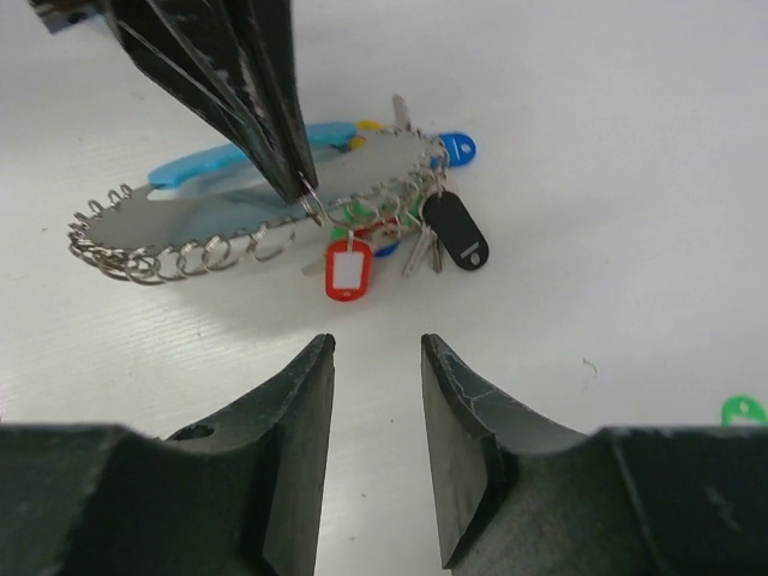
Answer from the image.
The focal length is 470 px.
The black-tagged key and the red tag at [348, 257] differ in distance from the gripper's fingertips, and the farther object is the black-tagged key.
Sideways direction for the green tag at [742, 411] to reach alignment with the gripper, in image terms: left.
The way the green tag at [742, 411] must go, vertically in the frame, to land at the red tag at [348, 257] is up.
